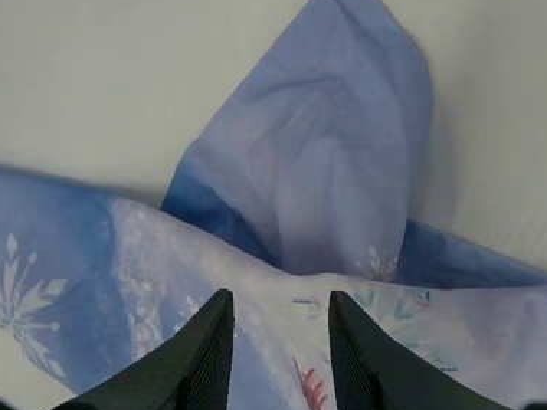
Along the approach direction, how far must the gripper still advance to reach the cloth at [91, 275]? The cloth at [91, 275]: 149 mm.
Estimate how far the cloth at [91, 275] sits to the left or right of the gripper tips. It comes to 134 mm left.
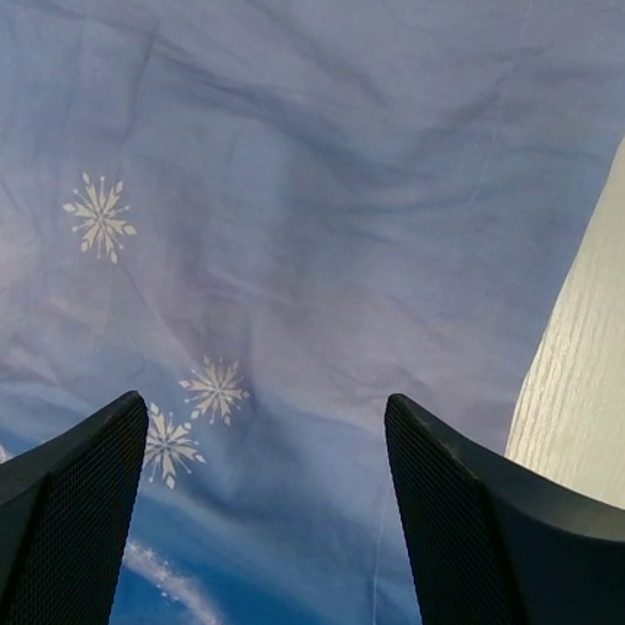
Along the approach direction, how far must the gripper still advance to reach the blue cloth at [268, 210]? The blue cloth at [268, 210]: 129 mm.
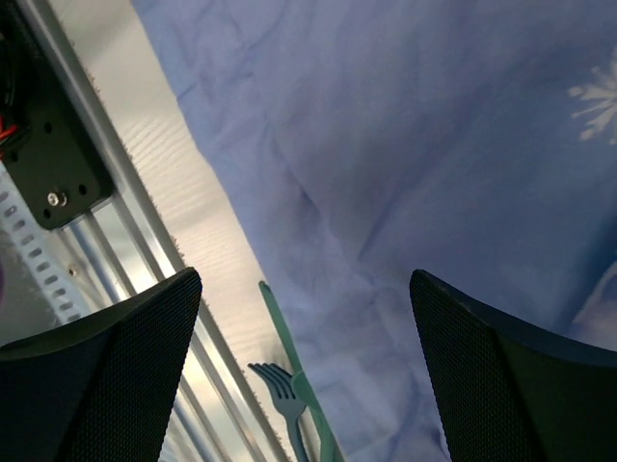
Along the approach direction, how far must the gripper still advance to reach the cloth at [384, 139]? The cloth at [384, 139]: 51 mm.
